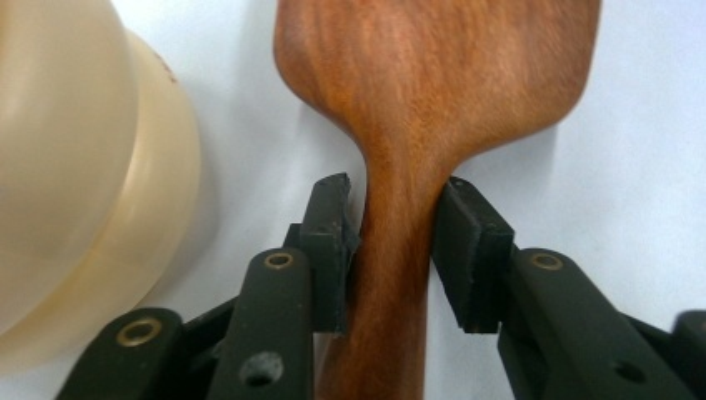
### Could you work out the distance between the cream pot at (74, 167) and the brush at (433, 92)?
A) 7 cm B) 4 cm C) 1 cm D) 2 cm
A

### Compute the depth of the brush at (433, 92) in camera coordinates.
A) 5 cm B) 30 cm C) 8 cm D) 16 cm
C

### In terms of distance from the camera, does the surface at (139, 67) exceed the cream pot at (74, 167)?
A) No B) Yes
B

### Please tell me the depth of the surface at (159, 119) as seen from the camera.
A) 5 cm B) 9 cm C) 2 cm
B

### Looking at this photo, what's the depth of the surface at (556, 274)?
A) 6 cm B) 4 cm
A

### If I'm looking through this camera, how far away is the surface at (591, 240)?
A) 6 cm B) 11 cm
B

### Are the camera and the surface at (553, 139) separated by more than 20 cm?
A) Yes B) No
B

